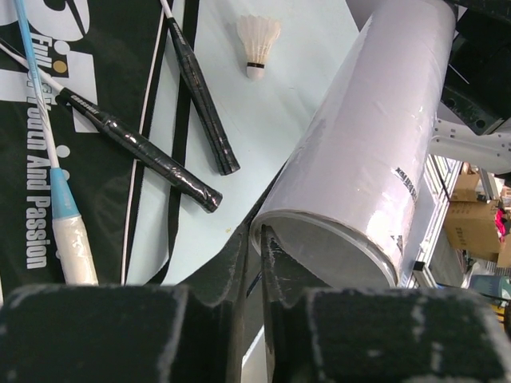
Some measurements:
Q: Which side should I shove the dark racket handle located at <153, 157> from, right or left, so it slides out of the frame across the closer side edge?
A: right
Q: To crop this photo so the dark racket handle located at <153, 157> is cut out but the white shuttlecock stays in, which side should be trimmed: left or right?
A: left
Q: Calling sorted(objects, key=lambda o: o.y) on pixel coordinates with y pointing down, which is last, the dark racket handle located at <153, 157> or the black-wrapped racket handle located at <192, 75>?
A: the dark racket handle
